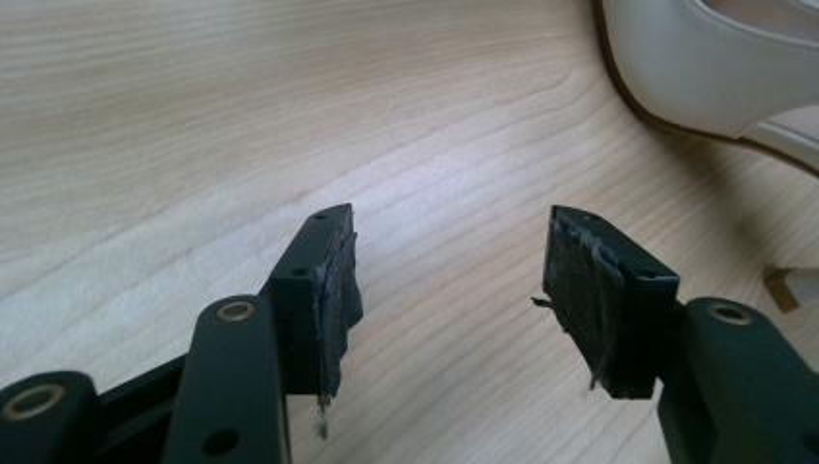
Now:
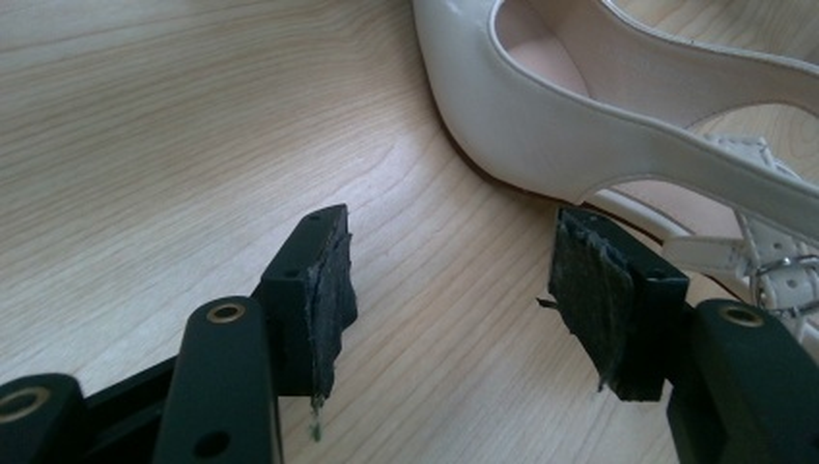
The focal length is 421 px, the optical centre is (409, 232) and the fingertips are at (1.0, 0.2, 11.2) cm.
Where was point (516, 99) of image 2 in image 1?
[702, 38]
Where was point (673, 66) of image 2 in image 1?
out of view
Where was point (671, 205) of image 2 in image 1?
out of view
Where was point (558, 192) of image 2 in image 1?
[718, 127]
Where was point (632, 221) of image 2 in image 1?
[790, 153]
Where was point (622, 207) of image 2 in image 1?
[781, 140]
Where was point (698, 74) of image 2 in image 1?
out of view
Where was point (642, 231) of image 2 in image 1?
[799, 163]
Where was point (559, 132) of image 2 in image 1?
[738, 68]
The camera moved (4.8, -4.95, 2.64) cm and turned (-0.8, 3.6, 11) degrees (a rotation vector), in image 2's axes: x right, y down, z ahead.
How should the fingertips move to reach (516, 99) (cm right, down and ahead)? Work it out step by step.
In image 1: (702, 38)
Lens distortion: small
With the camera's turn undone = (702, 38) rotated by (0.8, -3.6, -11) degrees = (626, -10)
Parallax in x = 626 − 516 = 110 px
Pixels from centre = 626 − 409 = 217 px
Depth = (focal length × move right − pixels from centre × move ahead) / parallax = (421 × 4.8 − 217 × 2.64) / 110 = (2020.8 − 572.88) / 110 = 1447.92 / 110 = 13.2 cm
Right of the camera = (x − centre x) × depth / focal length = (516 − 409) × 13.2 / 421 = 3.4 cm
Down from the camera = (y − centre y) × depth / focal length = (99 − 232) × 13.2 / 421 = -4.2 cm
From the fingertips = (right, down, depth) − fingertips = (3.4, -4.2, 13.2) − (1.0, 0.2, 11.2) = (2.4, -4.4, 2.0) cm
Between the fingers? no
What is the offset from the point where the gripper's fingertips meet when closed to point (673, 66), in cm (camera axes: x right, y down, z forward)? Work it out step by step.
In image 1: out of view, so can't triangulate
Estimated depth ≈ 15.0 cm
Right of the camera = (x − centre x) × depth / focal length = (673 − 409) × 15.0 / 421 = 9.4 cm
Down from the camera = (y − centre y) × depth / focal length = (66 − 232) × 15.0 / 421 = -5.9 cm
From the fingertips = (right, down, depth) − fingertips = (9.4, -5.9, 15.0) − (1.0, 0.2, 11.2) = (8.4, -6.1, 3.8) cm
Between the fingers? no
